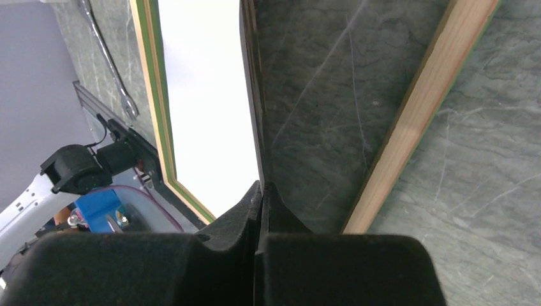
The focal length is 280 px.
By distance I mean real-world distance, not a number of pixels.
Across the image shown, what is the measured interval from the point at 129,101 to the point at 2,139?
1.386ft

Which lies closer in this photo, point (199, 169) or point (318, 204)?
point (318, 204)

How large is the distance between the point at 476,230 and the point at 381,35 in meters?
0.145

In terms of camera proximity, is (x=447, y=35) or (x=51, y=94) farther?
(x=51, y=94)

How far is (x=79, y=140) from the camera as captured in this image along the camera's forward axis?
31.04 inches

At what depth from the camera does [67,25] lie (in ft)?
1.845

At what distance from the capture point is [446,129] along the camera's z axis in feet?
0.562

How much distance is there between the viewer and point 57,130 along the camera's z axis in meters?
0.734

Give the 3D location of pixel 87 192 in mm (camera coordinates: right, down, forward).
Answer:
(-363, 79, 529)

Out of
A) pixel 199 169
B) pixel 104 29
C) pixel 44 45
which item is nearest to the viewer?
pixel 199 169

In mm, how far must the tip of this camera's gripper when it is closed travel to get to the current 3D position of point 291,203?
167

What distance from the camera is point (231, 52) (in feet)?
0.854

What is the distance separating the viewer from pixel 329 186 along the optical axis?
25.9cm

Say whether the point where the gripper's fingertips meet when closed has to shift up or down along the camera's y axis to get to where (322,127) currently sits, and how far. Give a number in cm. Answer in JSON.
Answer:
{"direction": "up", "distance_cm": 3.9}

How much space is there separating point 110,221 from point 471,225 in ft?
3.045

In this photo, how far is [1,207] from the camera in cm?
71.8

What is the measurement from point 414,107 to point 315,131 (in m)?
0.098

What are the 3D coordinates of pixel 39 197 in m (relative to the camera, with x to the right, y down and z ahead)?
(-0.409, 0.079, 0.475)

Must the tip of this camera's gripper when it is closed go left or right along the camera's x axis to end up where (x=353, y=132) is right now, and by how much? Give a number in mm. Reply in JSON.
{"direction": "right", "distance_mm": 67}

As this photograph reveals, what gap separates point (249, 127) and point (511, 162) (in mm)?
219

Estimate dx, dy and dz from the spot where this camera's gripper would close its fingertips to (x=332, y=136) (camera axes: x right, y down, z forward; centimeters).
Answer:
(5.3, -3.2, 8.4)

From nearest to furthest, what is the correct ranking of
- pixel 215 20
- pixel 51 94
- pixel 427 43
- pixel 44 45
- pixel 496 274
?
pixel 427 43 < pixel 496 274 < pixel 215 20 < pixel 44 45 < pixel 51 94

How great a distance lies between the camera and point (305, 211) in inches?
11.79

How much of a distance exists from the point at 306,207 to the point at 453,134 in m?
0.163

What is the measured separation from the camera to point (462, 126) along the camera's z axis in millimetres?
165

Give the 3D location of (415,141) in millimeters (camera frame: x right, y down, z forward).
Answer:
(83, -6, 163)

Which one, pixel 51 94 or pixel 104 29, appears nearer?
pixel 104 29
